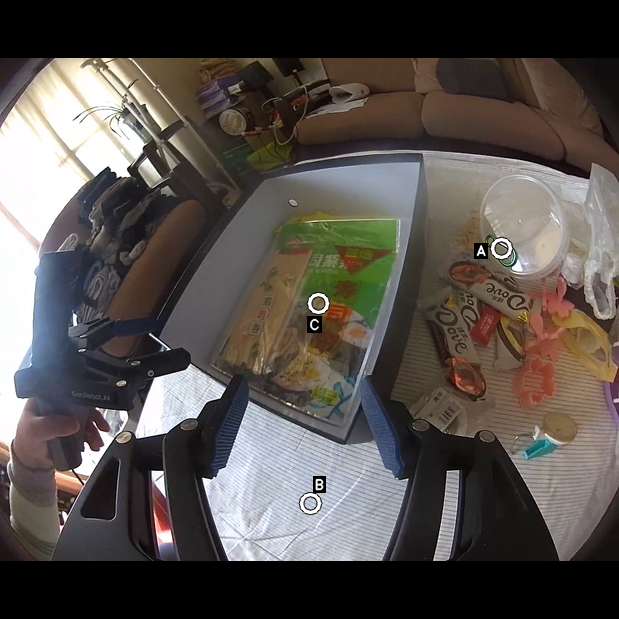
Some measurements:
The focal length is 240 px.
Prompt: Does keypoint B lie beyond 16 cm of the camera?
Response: yes

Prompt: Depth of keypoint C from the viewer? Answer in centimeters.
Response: Along the camera's viewing axis, keypoint C is 30.3 cm out.

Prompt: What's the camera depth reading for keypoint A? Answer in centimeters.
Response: Keypoint A is at a depth of 16.8 cm.

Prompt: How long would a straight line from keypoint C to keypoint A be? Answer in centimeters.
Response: The distance from keypoint C to keypoint A is 22.8 cm.

